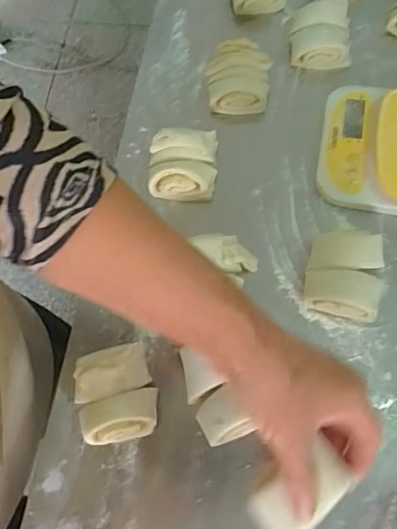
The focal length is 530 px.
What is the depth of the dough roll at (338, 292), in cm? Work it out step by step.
Edge pixels: (303, 284), (379, 301)
Actual span ≈ 7.4 cm
Span in pixels = sqrt((379 - 303)^2 + (301 - 284)^2) = 78 px
Depth = focal length * actual span / span in pixels = 530 * 7.4 / 78 = 50.3 cm
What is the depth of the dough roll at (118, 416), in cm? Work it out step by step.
Edge pixels: (80, 426), (157, 408)
Actual span ≈ 6.8 cm
Span in pixels = sqrt((157 - 80)^2 + (426 - 408)^2) = 79 px
Depth = focal length * actual span / span in pixels = 530 * 6.8 / 79 = 45.6 cm
